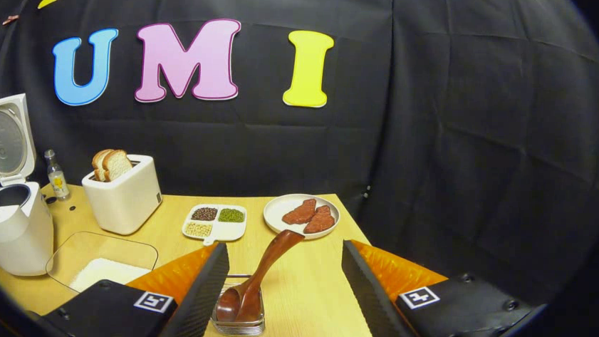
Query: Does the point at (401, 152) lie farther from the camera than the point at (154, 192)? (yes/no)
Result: yes
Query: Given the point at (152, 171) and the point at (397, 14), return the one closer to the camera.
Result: point at (152, 171)
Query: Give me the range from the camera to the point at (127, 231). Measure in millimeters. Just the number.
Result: 420
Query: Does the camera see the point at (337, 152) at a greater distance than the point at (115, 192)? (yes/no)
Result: yes
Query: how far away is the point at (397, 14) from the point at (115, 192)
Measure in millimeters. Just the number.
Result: 1218
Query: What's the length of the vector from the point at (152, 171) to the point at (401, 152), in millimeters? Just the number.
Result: 862
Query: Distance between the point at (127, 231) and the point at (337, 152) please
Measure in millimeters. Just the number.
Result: 749
